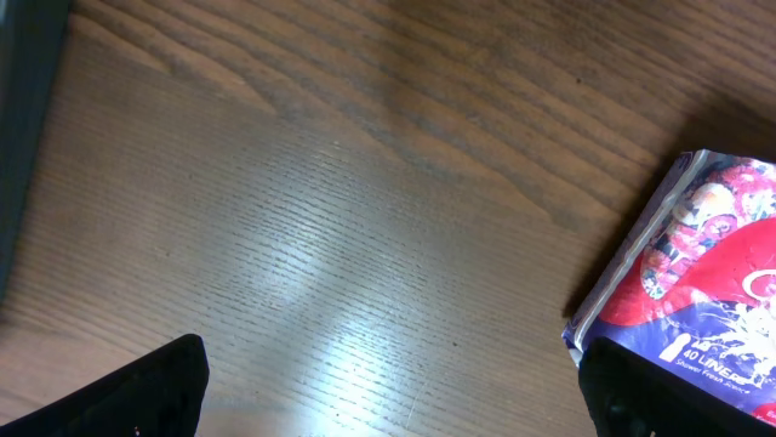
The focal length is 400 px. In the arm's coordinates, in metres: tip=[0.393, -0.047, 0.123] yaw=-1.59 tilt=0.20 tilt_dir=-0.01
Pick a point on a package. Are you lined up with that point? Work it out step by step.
Package: pixel (680, 302)
Where the gripper would land: (389, 218)
Error right in the picture ≈ 0.132 m
Error up in the picture ≈ -0.023 m
Picture right, in the arm's axes = (cos(yaw), sin(yaw)) = (cos(-1.59), sin(-1.59)) = (-0.019, -1.000)
Picture up, in the arm's axes = (-sin(yaw), cos(yaw)) = (1.000, -0.019)
Move = error right * picture right + error up * picture up = 0.132 * (-0.019, -1.000) + (-0.023) * (1.000, -0.019) = (-0.026, -0.132) m
Target = tip + move = (0.393, -0.047) + (-0.026, -0.132) = (0.367, -0.179) m
Distance to move = sqrt((-0.026)^2 + (-0.132)^2) = 0.135 m
Lined up (within 0.02 m)? 0.135 >= 0.02, so no
